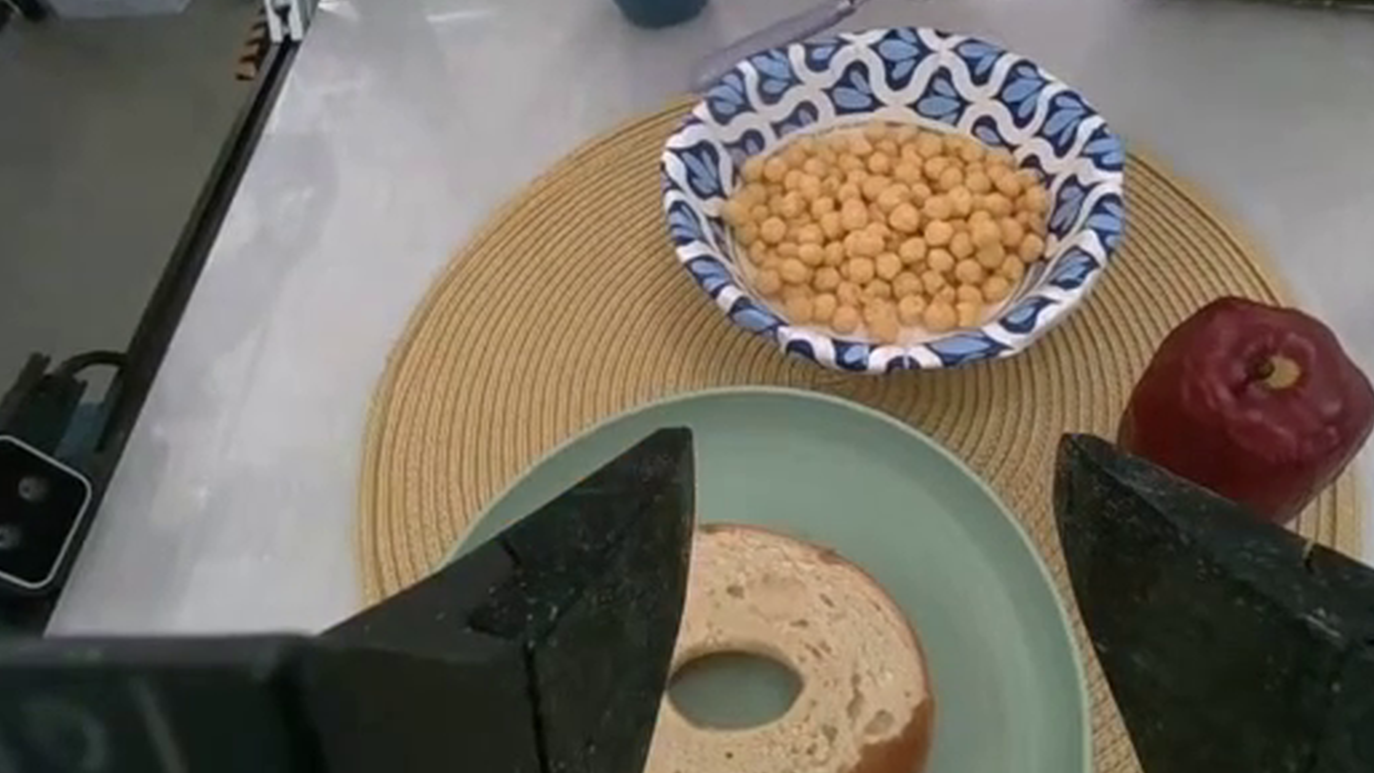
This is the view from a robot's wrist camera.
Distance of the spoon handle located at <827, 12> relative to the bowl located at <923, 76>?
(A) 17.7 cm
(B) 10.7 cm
B

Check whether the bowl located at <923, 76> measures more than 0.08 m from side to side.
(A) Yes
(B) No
A

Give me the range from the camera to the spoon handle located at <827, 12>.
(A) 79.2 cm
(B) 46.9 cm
B

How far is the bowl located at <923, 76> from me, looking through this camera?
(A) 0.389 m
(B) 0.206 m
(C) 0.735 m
A

